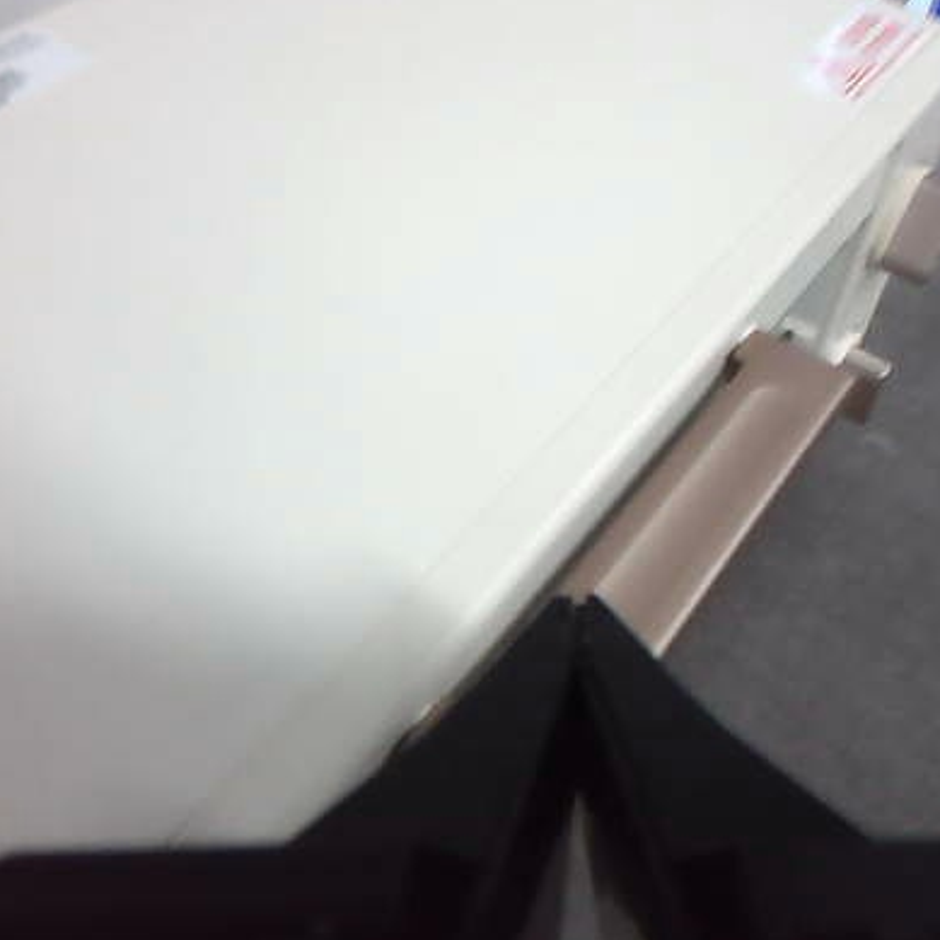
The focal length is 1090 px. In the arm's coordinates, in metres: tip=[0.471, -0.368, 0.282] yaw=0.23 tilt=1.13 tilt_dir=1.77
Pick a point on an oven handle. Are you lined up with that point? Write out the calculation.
Oven handle: at (714, 496)
Spot straight below the gripper: (562, 863)
Gap right in the picture ≈ 0.032 m
Gap up in the picture ≈ 0.079 m
Picture right, in the arm's axes = (cos(yaw), sin(yaw)) = (cos(0.23), sin(0.23)) = (0.974, 0.228)
Picture up, in the arm's axes = (-sin(yaw), cos(yaw)) = (-0.228, 0.974)
Move = gap right * picture right + gap up * picture up = 0.032 * (0.974, 0.228) + 0.079 * (-0.228, 0.974) = (0.013, 0.084) m
Goal = tip + move = (0.471, -0.368) + (0.013, 0.084) = (0.484, -0.284) m
Length of the move = sqrt(0.013^2 + 0.084^2) = 0.085 m
Lined up (within 0.02 m)? 0.085 >= 0.02, so no
